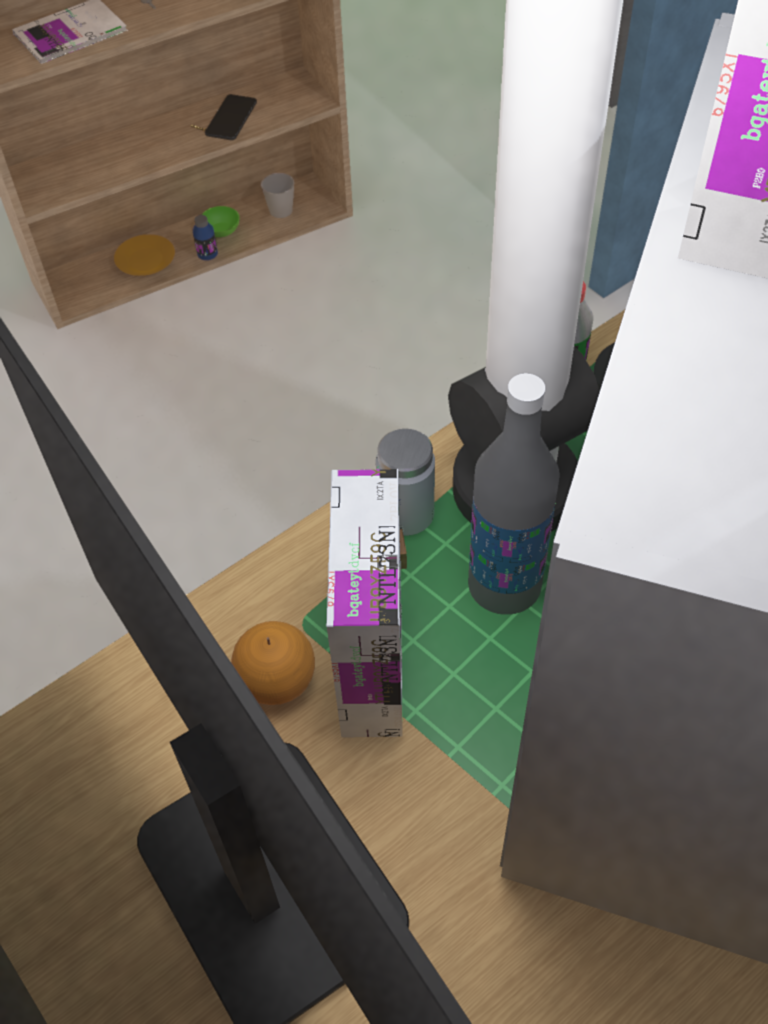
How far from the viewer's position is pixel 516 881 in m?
1.00

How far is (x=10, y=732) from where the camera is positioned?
43.31 inches

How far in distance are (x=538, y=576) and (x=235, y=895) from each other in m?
0.41

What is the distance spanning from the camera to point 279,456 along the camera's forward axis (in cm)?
238.3

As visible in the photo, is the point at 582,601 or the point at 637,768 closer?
the point at 582,601

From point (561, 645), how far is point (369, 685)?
1.198 ft

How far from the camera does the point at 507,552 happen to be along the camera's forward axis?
1070mm

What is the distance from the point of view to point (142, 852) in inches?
40.07

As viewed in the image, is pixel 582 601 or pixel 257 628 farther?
pixel 257 628

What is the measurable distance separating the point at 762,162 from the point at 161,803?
747 millimetres

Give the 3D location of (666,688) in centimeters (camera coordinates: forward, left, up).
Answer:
(66.0, -16.3, -10.2)

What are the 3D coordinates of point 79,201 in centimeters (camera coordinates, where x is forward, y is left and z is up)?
(240.3, 63.9, 65.2)

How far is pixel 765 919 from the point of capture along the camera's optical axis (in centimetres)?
88.3

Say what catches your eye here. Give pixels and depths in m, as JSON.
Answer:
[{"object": "monitor", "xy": [238, 792], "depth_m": 0.774}, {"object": "bottle", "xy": [513, 506], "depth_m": 1.011}]

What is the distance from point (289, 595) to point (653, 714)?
1.831ft

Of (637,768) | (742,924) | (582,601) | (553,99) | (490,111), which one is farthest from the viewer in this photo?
(490,111)

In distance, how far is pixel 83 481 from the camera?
0.71 meters

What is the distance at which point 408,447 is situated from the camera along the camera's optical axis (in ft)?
3.75
